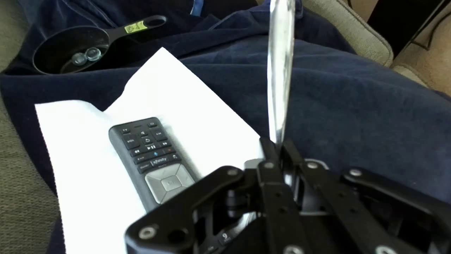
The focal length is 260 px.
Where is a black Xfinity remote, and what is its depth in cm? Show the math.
Location: (160, 173)
Endpoints: (127, 170), (175, 146)
Size in the image = sqrt((175 - 127)^2 + (170 - 146)^2) = 54 px
True size: about 4.6 cm
Depth = focal length * true size / size in the image = 260 * 4.6 / 54 = 22.1 cm
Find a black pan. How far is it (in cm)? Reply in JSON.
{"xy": [71, 51], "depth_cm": 34.9}
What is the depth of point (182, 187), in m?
0.212
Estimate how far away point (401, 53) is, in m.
0.613
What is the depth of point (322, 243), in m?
0.082
